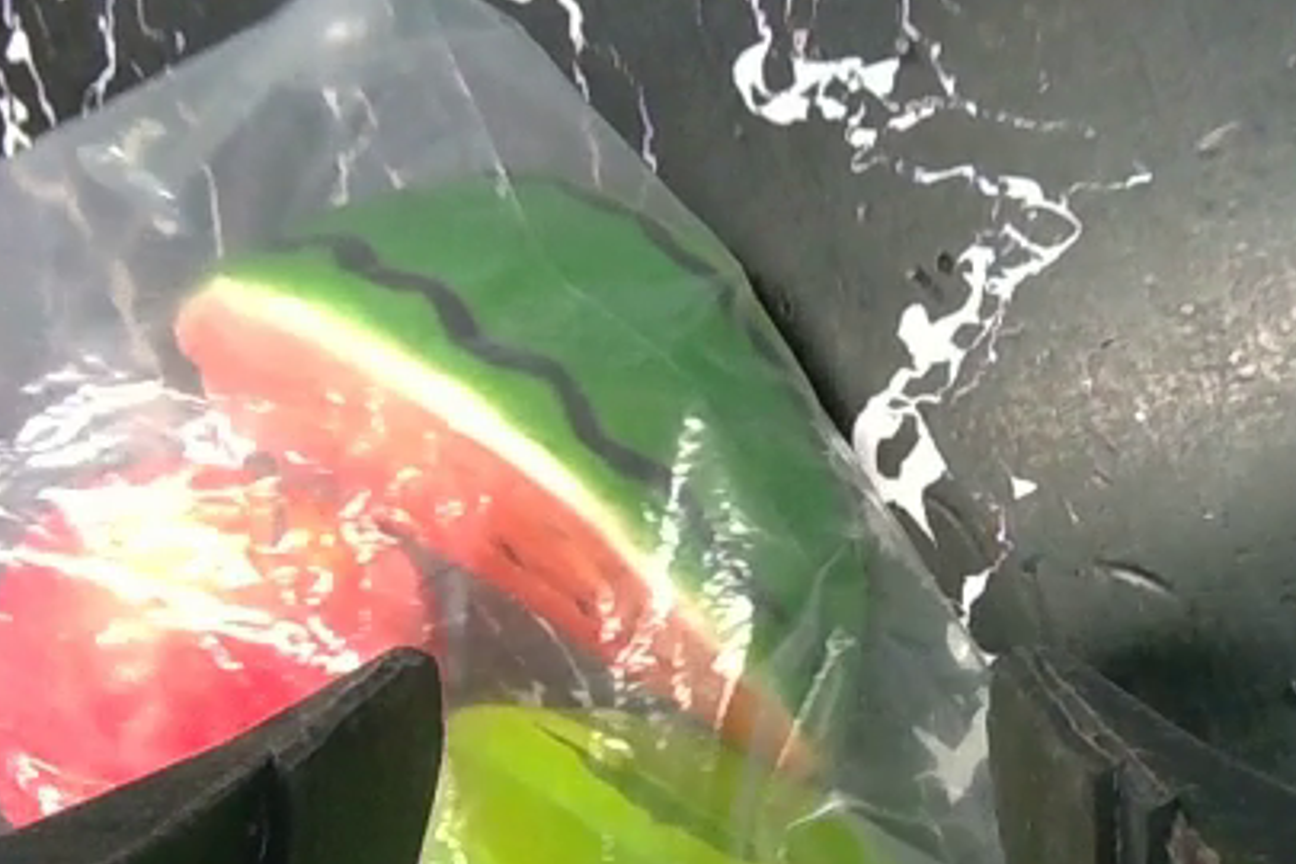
Q: How long is the watermelon slice at [564, 401], measured along its longest visible side? Report lengths in centimeters.
A: 10.7 cm
Q: Estimate the distance between the camera and the watermelon slice at [564, 401]. Report lengths in centimeters.
A: 17.9 cm
